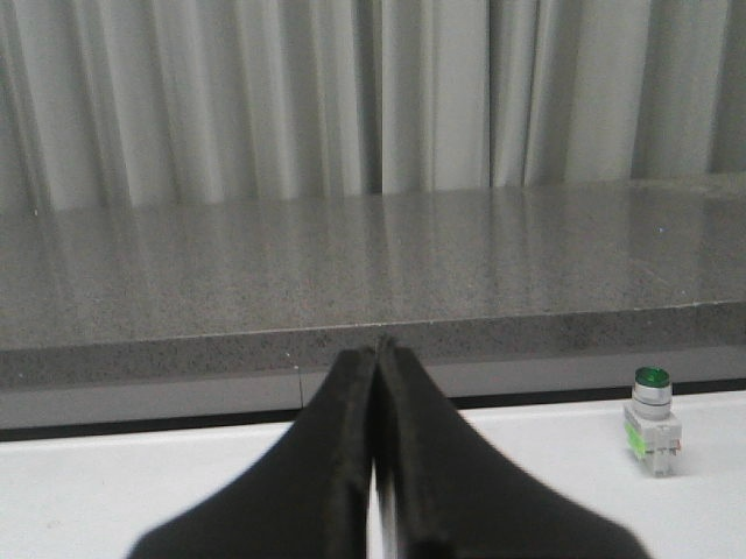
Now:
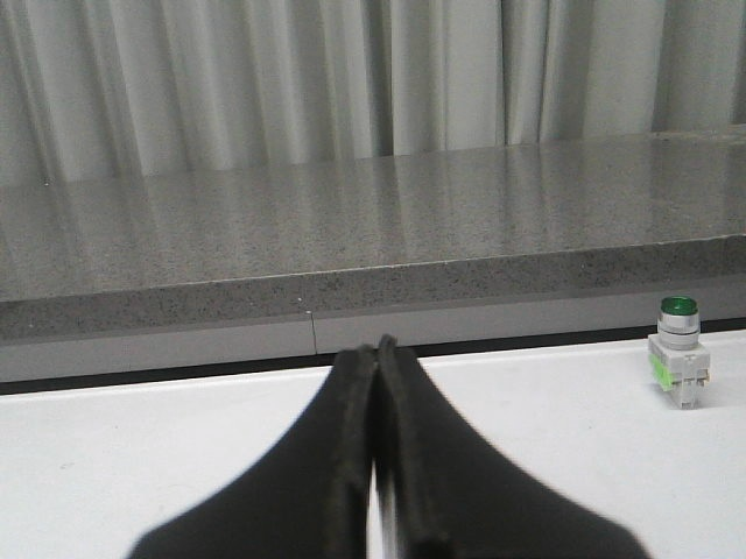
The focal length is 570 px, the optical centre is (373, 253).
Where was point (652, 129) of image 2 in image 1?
[631, 176]
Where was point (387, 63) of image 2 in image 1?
[378, 105]
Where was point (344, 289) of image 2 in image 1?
[332, 346]
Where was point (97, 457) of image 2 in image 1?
[84, 514]
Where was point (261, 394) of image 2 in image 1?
[247, 449]
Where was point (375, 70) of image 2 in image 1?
[366, 111]
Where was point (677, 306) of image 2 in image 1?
[651, 378]
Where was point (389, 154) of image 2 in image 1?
[378, 192]
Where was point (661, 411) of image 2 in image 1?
[635, 479]
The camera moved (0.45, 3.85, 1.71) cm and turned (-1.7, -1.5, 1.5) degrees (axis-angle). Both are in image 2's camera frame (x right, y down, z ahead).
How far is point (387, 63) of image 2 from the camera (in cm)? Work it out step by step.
In image 1: (378, 105)
Lens distortion: small
With the camera's turn undone = (378, 105) rotated by (1.7, 1.5, -1.5) degrees = (389, 86)
Shift in y = 86 - 63 = 23 px
Pixels from centre = 86 - 253 = -167 px
Depth = (focal length · move down - pixels from centre · move ahead) / shift = (570 · 3.85 - (-167) · 1.71) / 23 = (2194.5 - (-285.57)) / 23 = 2480.07 / 23 = 107.8 cm
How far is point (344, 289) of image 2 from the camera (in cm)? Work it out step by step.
In image 1: (332, 346)
Lens distortion: small
With the camera's turn undone = (332, 346) rotated by (1.7, 1.5, -1.5) degrees = (349, 329)
Shift in y = 329 - 289 = 40 px
Pixels from centre = 329 - 253 = 76 px
Depth = (focal length · move down - pixels from centre · move ahead) / shift = (570 · 3.85 - 76 · 1.71) / 40 = (2194.5 - 129.96) / 40 = 2064.54 / 40 = 51.6 cm
